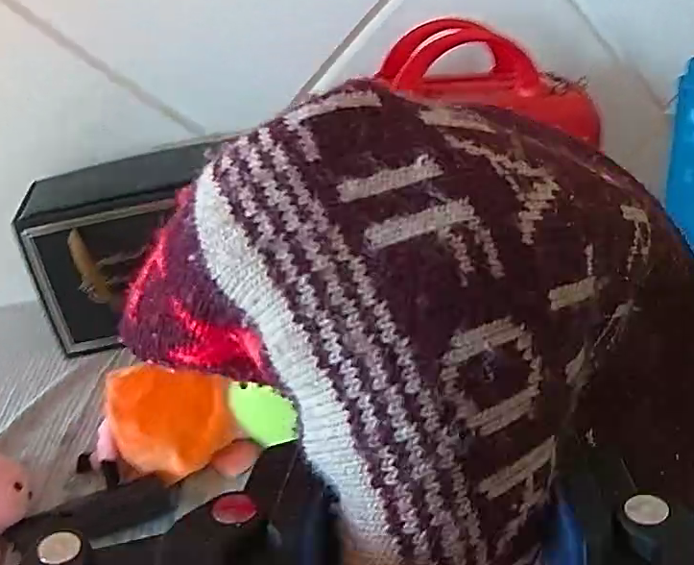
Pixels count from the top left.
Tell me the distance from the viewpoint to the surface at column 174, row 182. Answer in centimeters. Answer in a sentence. The surface at column 174, row 182 sits 55.8 centimeters from the camera.
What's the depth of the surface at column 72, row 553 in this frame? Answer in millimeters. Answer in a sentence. Measured from the camera, the surface at column 72, row 553 is 71 millimeters away.
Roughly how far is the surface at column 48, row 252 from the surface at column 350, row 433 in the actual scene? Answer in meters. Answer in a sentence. The direct distance between the surface at column 48, row 252 and the surface at column 350, row 433 works out to 0.564 meters.
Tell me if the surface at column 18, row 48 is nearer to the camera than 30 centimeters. nope
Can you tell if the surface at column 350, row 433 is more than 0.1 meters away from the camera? nope
